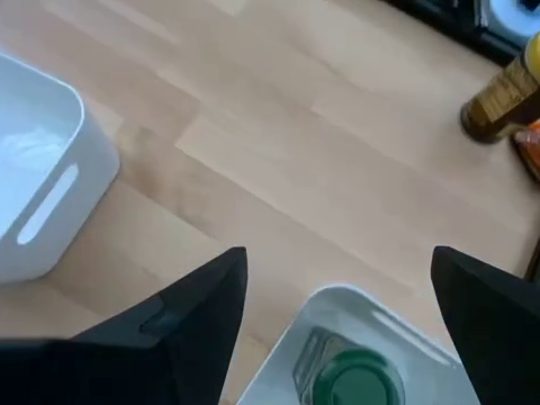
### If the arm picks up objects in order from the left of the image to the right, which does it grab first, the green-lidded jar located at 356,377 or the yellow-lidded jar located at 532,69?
the green-lidded jar

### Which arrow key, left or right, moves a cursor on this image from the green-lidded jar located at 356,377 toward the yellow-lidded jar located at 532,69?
right

